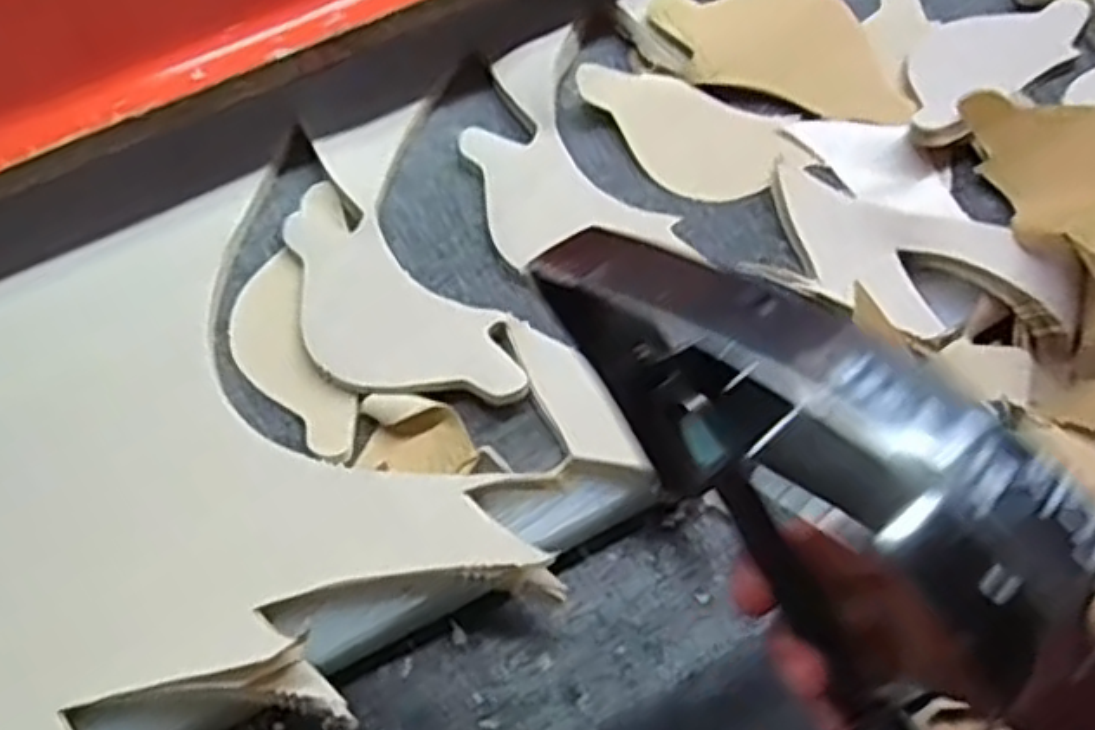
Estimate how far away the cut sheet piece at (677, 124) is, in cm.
58.5
